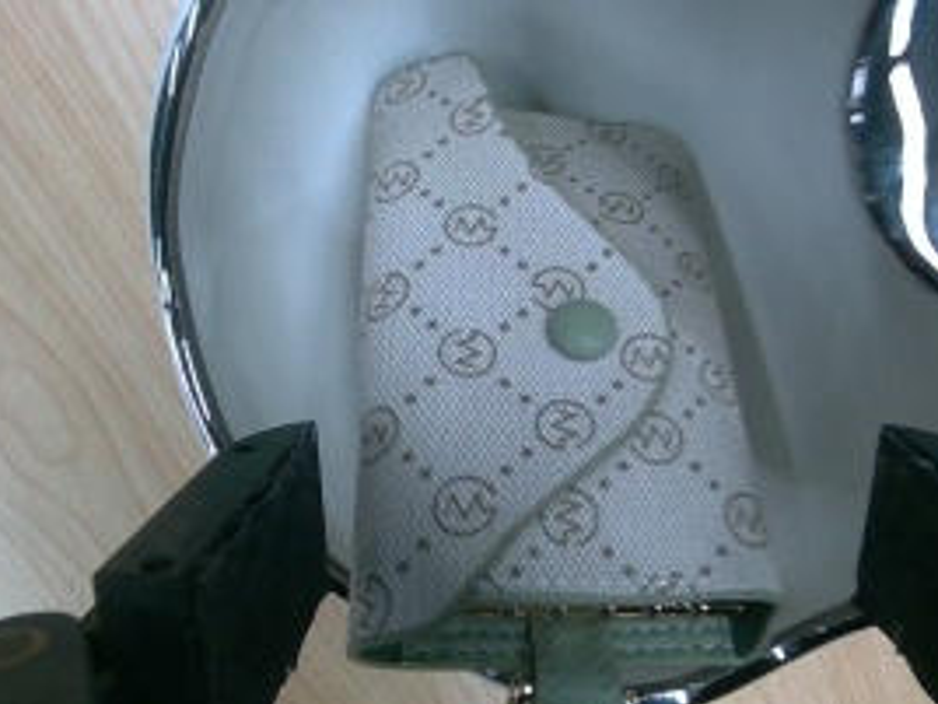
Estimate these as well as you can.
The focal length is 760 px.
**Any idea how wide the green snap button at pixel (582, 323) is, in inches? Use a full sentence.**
The green snap button at pixel (582, 323) has a width of 0.4in.

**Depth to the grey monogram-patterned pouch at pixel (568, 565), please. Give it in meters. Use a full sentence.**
In camera coordinates, the grey monogram-patterned pouch at pixel (568, 565) has a depth of 0.105m.

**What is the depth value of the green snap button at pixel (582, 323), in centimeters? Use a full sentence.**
The z-distance from the camera to the green snap button at pixel (582, 323) is 11.5cm.

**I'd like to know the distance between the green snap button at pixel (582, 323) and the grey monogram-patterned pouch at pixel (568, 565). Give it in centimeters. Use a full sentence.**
Measured point to point, the green snap button at pixel (582, 323) and the grey monogram-patterned pouch at pixel (568, 565) are 3.6cm apart.

